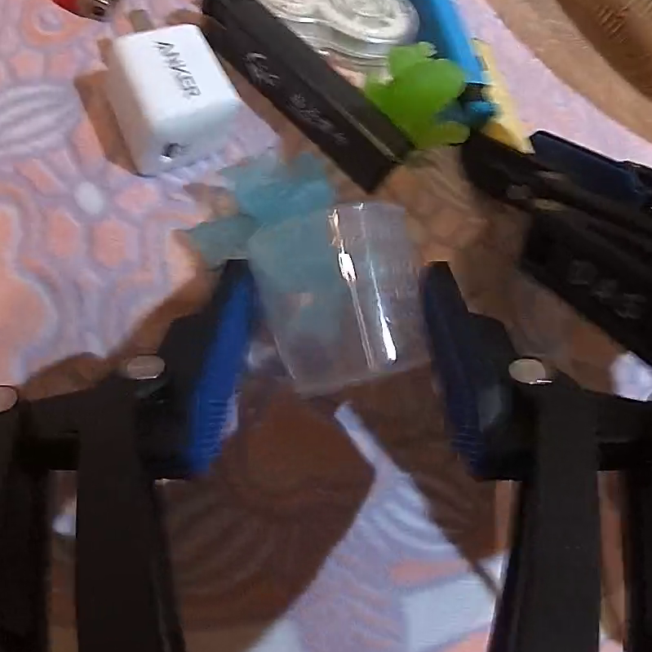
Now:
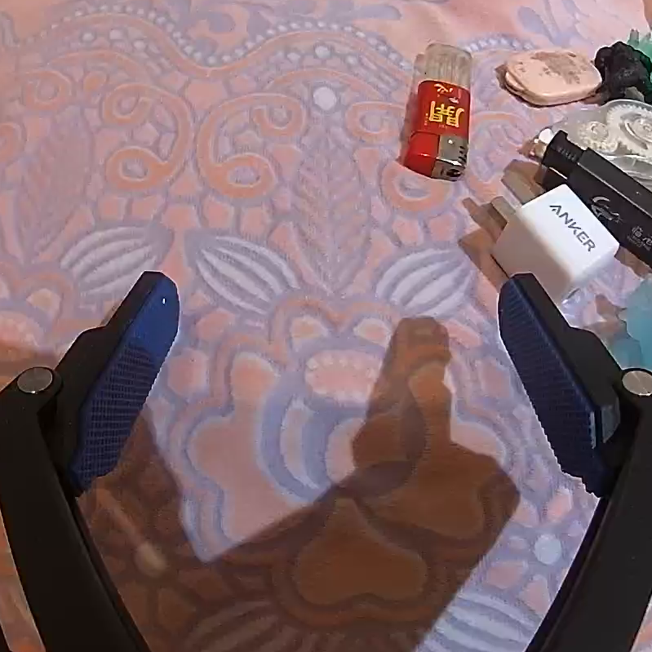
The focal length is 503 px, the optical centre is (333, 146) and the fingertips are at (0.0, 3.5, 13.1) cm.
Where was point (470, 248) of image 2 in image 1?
[84, 88]
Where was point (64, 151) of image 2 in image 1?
out of view
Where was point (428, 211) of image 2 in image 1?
[56, 46]
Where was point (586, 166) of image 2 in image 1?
[242, 15]
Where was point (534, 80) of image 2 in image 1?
out of view
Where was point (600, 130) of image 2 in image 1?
out of view
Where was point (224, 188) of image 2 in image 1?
out of view
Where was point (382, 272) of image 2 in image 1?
out of view
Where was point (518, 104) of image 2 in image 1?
out of view
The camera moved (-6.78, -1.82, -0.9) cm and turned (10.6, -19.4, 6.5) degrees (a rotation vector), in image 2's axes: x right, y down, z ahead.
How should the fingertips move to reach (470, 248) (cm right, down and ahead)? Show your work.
Same point in image 1: (84, 88)
Lens distortion: too large to triangulate
Depth by eye ~ 15.7 cm
Right of the camera ~ 4.4 cm
Down from the camera ~ 3.3 cm
From the fingertips = (right, down, depth) - fingertips = (4.4, 3.3, 15.7) - (0.0, 3.5, 13.1) = (4.4, -0.2, 2.6) cm
Is that point where the fingertips would close? no
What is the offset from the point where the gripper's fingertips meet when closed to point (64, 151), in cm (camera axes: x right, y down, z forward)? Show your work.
Same point in image 1: out of view, so can't triangulate
Depth by eye ~ 16.6 cm
Right of the camera ~ -9.9 cm
Down from the camera ~ 0.2 cm
From the fingertips = (right, down, depth) - fingertips = (-9.9, 0.2, 16.6) - (0.0, 3.5, 13.1) = (-9.9, -3.3, 3.5) cm
Is that point where the fingertips would close? no
